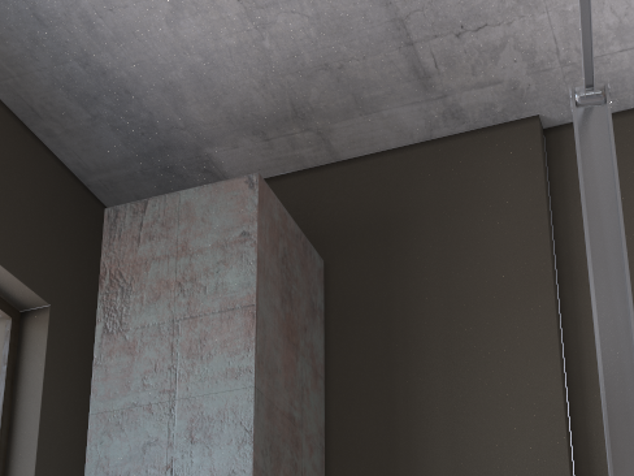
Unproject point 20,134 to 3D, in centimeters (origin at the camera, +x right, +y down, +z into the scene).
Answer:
(-148, -49, 596)

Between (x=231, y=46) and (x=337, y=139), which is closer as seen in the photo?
(x=231, y=46)

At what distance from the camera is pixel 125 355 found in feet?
16.7

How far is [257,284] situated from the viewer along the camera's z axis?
5.04 metres

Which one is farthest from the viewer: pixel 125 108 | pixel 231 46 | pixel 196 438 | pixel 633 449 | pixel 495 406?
pixel 125 108

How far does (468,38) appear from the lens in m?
5.49

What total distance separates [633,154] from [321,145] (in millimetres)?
1585

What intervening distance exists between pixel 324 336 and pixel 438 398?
725 mm

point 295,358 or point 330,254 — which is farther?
point 330,254

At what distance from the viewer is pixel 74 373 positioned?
5891 mm

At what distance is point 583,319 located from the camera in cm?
539

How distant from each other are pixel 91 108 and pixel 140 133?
0.29m

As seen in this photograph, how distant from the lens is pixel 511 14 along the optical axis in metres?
5.37

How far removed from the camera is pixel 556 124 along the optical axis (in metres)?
6.00

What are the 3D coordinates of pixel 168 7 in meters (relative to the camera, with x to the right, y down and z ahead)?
(-0.65, -0.99, 5.35)

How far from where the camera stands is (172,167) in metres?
6.33

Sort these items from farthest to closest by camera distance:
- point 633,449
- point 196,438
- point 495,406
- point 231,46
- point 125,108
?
1. point 125,108
2. point 231,46
3. point 495,406
4. point 196,438
5. point 633,449

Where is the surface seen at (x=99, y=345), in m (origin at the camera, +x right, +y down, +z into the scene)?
(-0.98, 0.48, 5.19)

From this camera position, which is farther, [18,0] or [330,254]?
[330,254]

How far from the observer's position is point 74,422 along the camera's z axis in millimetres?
5781

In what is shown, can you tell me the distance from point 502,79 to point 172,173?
1.84 meters

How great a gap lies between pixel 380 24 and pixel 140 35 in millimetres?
1086

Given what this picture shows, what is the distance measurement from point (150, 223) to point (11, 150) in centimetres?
90
